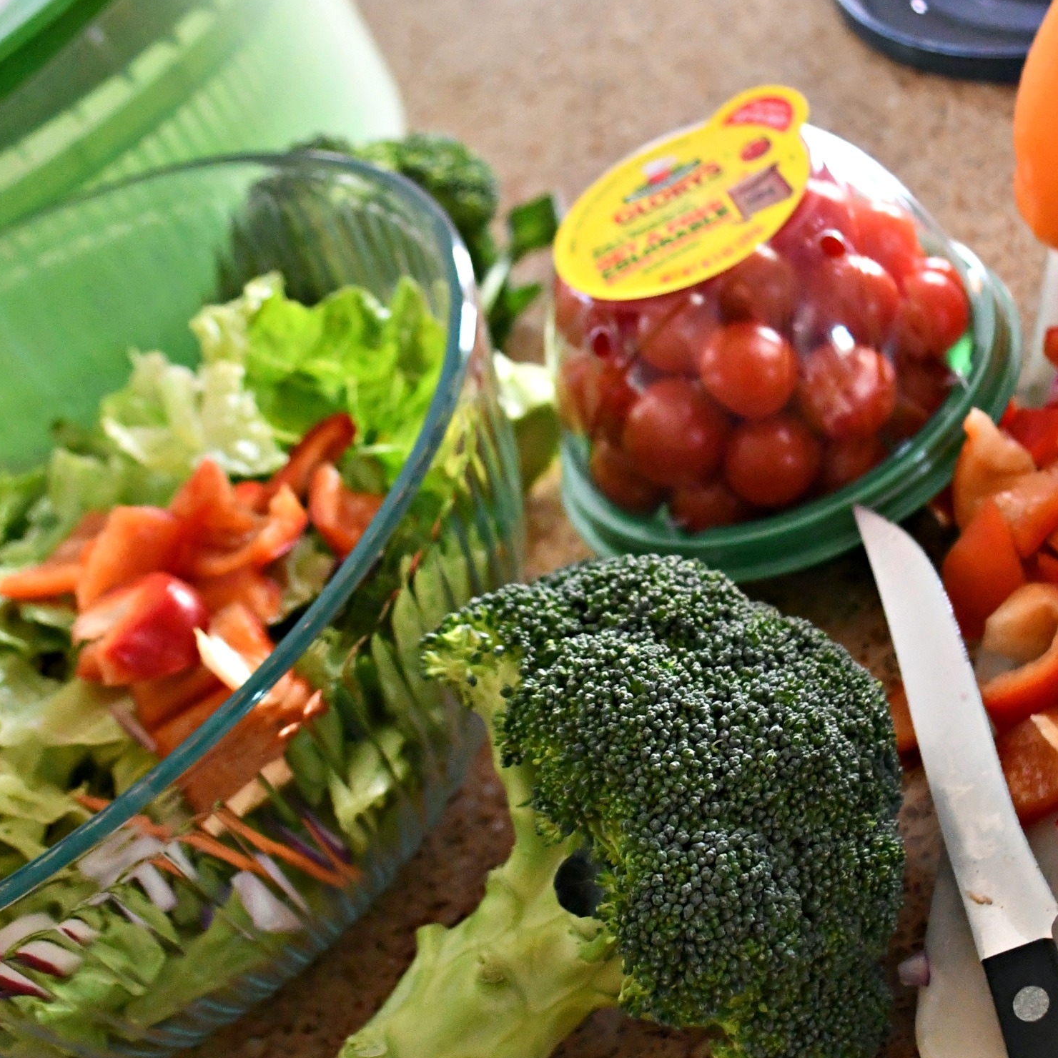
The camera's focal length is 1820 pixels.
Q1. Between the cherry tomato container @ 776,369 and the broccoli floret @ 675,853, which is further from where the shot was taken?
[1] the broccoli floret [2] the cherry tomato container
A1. [2]

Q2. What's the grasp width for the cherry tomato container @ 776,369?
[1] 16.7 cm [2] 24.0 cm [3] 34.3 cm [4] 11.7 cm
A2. [4]

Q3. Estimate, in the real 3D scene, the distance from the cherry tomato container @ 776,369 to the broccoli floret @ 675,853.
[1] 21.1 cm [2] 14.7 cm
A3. [2]

